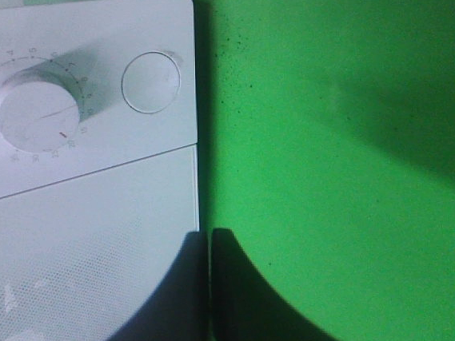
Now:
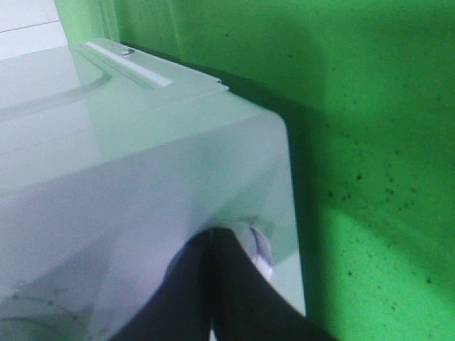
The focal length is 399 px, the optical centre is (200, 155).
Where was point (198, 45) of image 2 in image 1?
out of view
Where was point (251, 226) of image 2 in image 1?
[170, 58]
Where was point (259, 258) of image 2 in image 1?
[175, 80]
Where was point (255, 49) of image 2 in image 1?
out of view
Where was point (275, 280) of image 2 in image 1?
[183, 97]
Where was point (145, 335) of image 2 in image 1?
on the gripper
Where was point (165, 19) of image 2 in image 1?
out of view
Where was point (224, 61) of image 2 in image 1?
out of view
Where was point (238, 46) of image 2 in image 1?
out of view
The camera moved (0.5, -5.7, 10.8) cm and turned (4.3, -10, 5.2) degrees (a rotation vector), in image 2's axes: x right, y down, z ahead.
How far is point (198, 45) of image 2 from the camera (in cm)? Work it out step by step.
In image 1: out of view, so can't triangulate
Depth ≈ 18.8 cm
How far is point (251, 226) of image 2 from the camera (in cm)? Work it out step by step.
In image 1: (170, 58)
Lens distortion: small
Without the rotation = (170, 58) rotated by (-4.3, 10, -5.2) degrees = (232, 89)
Parallax in y = 89 − 226 = -137 px
Pixels from centre = 89 − 155 = -66 px
Depth = (focal length × move down − pixels from centre × move ahead) / parallax = (399 × (-5.7) − (-66) × 10.8) / (-137) = (-2274.3 − (-712.8)) / (-137) = -1561.5 / (-137) = 11.4 cm
